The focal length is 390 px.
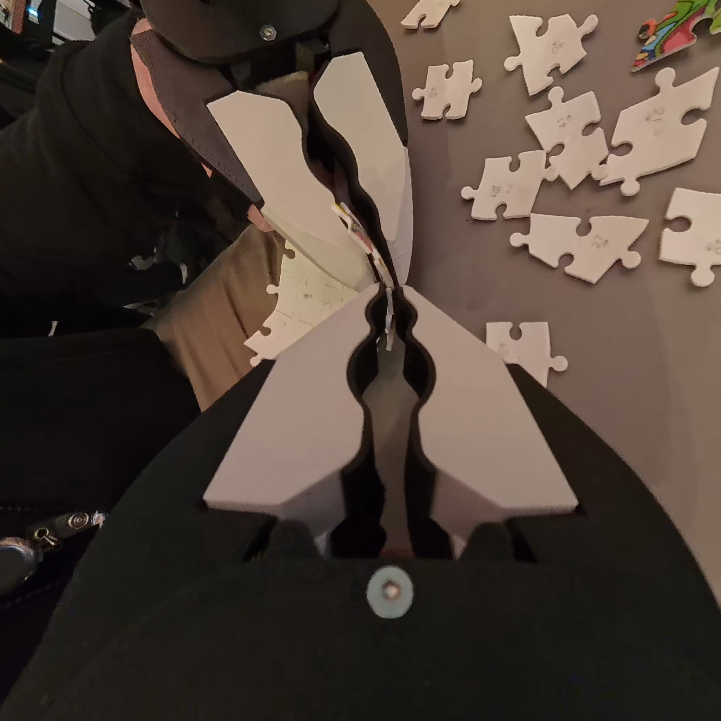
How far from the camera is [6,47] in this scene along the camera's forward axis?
1.008 m

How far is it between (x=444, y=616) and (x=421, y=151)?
200 millimetres

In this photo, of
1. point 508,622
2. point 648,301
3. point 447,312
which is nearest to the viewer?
point 508,622

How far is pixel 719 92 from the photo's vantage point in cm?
10.7

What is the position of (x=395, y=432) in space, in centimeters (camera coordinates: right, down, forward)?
(1.9, 3.4, 19.3)

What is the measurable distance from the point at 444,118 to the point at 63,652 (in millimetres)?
216

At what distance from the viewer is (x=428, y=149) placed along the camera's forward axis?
187mm

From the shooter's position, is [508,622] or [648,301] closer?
[508,622]

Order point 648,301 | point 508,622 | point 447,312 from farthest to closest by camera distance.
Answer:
point 447,312 → point 648,301 → point 508,622

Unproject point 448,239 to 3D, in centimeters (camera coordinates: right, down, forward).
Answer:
(4.2, -5.8, 17.6)

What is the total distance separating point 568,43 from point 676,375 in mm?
135

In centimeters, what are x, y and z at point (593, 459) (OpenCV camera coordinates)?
(4.4, 1.8, 7.1)

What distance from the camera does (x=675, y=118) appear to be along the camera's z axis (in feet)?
0.373

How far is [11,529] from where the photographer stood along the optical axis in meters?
0.226

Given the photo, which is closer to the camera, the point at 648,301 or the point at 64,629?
the point at 64,629

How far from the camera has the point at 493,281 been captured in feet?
0.524

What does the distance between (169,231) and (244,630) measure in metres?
2.071

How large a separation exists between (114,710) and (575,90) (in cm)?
20.3

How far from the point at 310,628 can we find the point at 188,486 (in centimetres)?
3.3

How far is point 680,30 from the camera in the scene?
110mm

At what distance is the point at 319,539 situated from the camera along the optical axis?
0.081m

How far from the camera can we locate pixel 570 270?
0.446 ft
